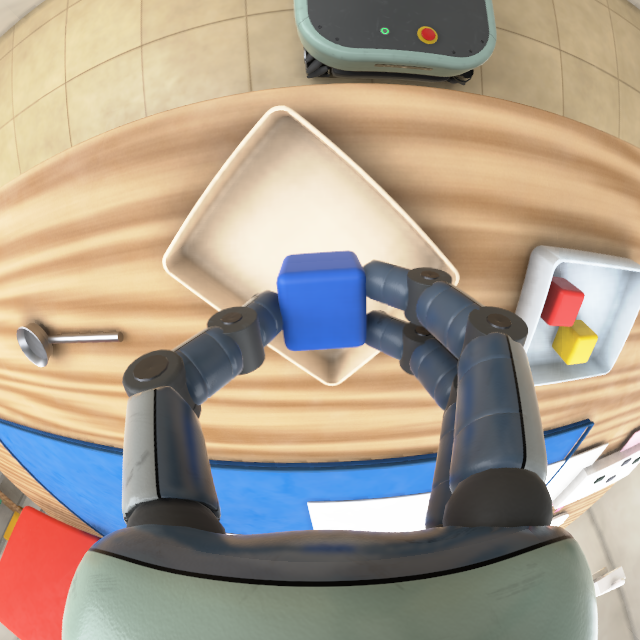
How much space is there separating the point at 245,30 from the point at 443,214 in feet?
3.09

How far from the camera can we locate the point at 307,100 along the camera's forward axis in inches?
6.37

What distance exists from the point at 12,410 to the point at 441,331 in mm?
690

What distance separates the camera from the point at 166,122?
0.16 meters

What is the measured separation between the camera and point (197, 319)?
0.25 metres

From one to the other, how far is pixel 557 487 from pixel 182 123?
2.668ft

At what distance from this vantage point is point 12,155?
0.71 metres

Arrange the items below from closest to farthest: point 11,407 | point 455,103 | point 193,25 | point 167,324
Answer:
1. point 455,103
2. point 167,324
3. point 11,407
4. point 193,25

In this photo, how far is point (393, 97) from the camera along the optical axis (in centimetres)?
15.9

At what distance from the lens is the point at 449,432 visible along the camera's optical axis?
0.07 m

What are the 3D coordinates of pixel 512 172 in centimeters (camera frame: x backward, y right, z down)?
(-17.9, 14.3, -10.9)

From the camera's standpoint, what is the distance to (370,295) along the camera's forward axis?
0.12m

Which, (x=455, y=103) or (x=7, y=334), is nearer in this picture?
(x=455, y=103)

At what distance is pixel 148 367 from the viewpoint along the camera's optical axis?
0.265 ft

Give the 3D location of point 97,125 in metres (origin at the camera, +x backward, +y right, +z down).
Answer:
(-0.727, -0.779, -0.681)

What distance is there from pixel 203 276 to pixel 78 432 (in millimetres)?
388

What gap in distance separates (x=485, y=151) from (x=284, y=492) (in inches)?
17.78

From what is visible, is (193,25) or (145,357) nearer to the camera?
(145,357)

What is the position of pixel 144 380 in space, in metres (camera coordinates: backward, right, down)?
(-0.076, -0.049, 0.017)

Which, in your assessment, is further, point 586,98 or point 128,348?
point 586,98

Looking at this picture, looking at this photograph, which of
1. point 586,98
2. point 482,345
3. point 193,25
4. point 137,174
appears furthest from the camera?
point 586,98

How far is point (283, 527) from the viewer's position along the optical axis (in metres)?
0.47

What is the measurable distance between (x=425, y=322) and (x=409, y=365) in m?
0.03
